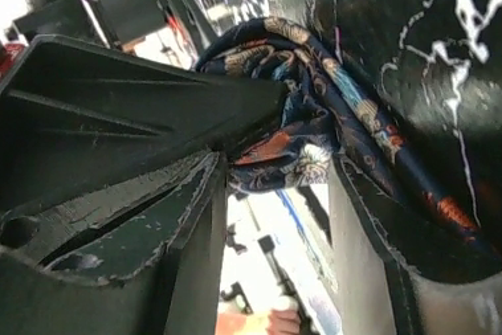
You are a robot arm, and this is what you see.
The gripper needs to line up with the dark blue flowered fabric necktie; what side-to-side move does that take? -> right by 1.5 cm
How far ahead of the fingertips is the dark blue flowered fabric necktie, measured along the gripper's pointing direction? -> roughly 0.9 cm
